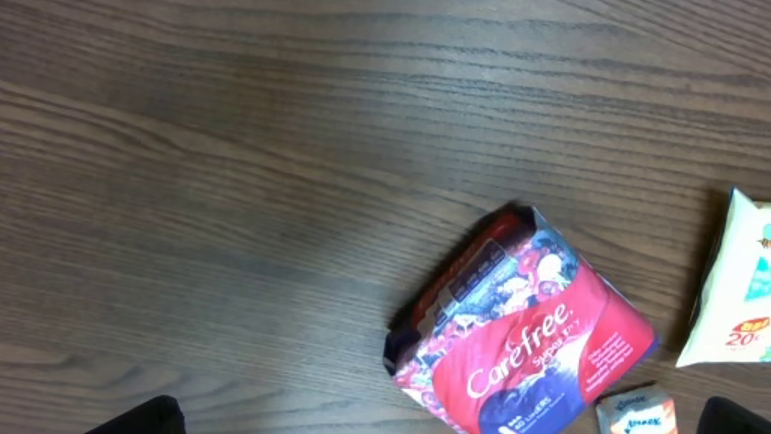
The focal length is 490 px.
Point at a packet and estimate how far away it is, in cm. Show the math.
Pixel: (521, 335)
Edge pixels: (440, 416), (588, 268)
Size in pixels = √((588 - 440)² + (416 - 268)²) = 209 px
Real size ≈ 12.3 cm
Depth = focal length · real size / size in pixels = 490 · 12.3 / 209 = 28.8 cm
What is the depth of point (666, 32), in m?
0.288
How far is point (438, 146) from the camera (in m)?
0.294
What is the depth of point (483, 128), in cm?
29.4
